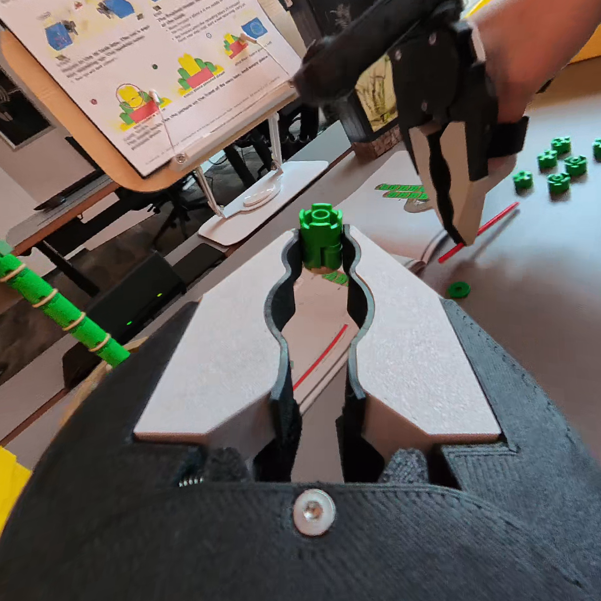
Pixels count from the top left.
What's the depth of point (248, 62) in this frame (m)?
0.467 m
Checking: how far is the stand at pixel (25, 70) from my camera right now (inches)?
15.8 in
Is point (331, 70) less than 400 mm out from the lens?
yep
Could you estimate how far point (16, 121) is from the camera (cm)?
340.7 cm
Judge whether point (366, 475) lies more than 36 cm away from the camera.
nope
